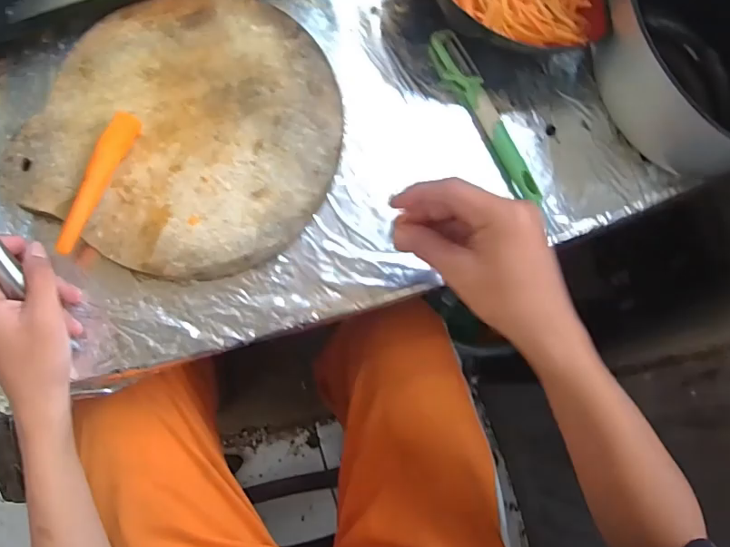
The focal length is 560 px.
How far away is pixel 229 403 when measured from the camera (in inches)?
36.55

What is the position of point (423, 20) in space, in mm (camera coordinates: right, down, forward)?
(57, -234, 480)

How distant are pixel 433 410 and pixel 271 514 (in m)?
0.625

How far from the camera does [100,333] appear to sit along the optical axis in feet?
1.247

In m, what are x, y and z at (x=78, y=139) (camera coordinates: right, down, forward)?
(-0.219, -0.097, 0.376)

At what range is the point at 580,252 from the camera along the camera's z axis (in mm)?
1172

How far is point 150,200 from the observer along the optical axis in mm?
380

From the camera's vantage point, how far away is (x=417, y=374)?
490 millimetres

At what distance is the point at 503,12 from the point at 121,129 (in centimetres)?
32.5

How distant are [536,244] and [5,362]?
0.337 metres

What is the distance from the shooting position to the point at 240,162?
0.395m

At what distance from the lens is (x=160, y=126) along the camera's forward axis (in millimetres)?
392

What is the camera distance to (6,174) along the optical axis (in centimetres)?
36.8

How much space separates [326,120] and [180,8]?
15.9 cm

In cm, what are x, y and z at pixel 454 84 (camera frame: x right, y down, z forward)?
(8.0, -16.3, 46.1)

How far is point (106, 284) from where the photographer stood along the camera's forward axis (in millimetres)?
381
